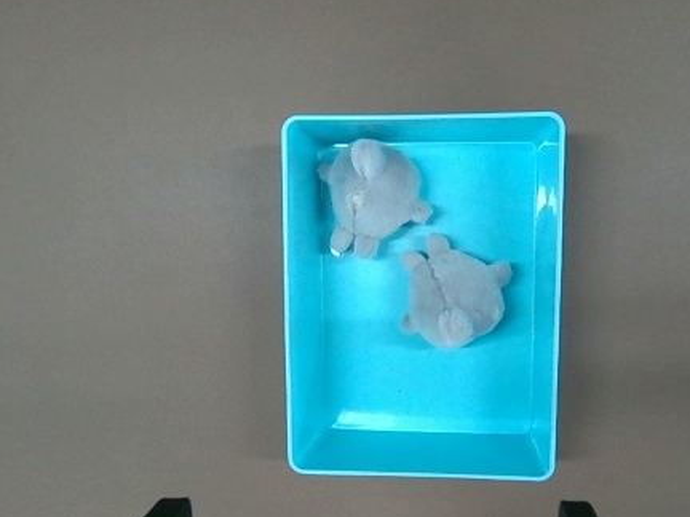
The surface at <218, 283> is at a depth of 67.1 centimeters.
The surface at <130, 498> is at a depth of 70.1 centimeters.
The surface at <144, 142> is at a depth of 67.8 centimeters.
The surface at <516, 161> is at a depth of 61.1 centimeters.
